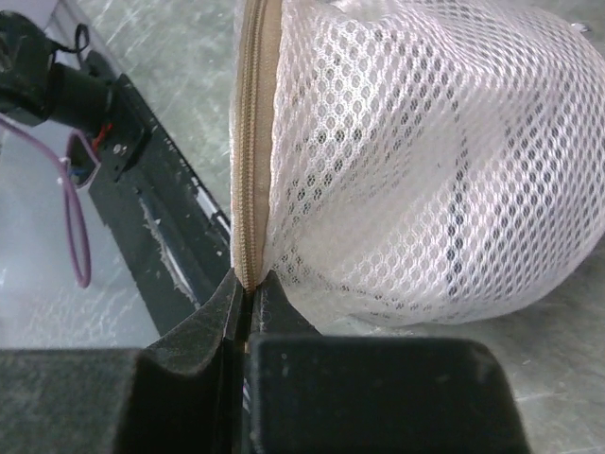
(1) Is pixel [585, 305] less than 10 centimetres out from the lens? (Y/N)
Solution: N
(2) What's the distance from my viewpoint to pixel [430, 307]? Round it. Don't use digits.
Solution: fifteen centimetres
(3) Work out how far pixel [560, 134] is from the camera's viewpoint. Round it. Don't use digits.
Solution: fifteen centimetres
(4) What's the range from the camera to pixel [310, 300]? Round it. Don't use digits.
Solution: fourteen centimetres
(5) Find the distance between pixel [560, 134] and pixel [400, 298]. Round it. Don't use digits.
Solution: eight centimetres
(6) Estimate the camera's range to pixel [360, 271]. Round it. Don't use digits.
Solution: fourteen centimetres
